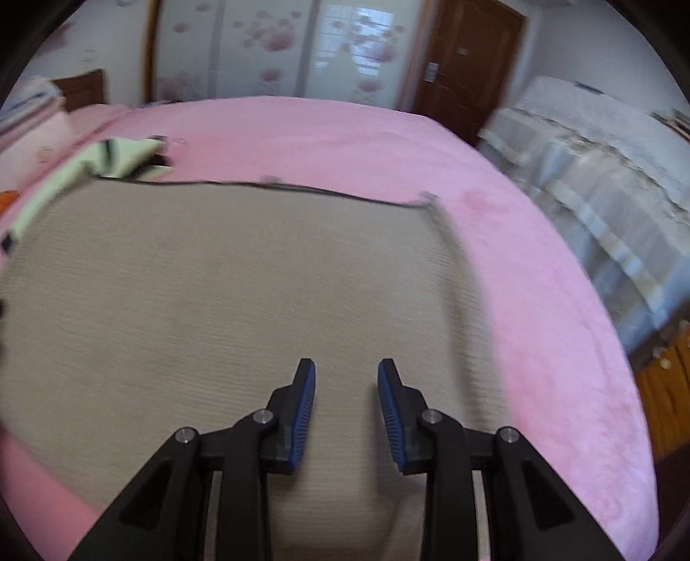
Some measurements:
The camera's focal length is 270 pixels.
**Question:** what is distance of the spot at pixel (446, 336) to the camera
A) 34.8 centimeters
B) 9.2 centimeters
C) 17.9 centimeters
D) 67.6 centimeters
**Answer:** C

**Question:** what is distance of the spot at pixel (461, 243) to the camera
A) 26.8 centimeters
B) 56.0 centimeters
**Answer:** A

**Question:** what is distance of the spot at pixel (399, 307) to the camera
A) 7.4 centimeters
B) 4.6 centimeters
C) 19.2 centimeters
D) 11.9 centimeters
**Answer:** C

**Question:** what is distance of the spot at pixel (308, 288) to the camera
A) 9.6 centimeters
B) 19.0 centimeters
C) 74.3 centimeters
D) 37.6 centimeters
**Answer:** B

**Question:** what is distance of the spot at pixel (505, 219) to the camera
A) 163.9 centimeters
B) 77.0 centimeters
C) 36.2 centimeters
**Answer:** C

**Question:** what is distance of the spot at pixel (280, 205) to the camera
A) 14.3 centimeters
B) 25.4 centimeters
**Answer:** B

